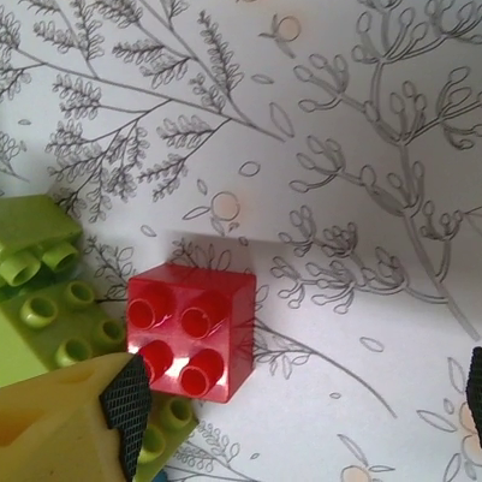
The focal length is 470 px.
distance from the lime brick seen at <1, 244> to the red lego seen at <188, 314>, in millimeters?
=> 55 mm.
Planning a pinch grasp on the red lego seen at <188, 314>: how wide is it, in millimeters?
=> 35 mm.
